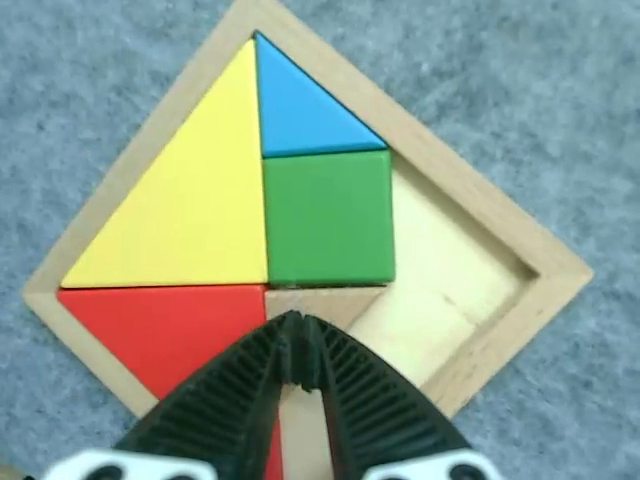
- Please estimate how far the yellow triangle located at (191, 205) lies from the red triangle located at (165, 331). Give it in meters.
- 0.039 m.
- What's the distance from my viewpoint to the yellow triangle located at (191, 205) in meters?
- 0.133 m.
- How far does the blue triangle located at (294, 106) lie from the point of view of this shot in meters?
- 0.126 m.
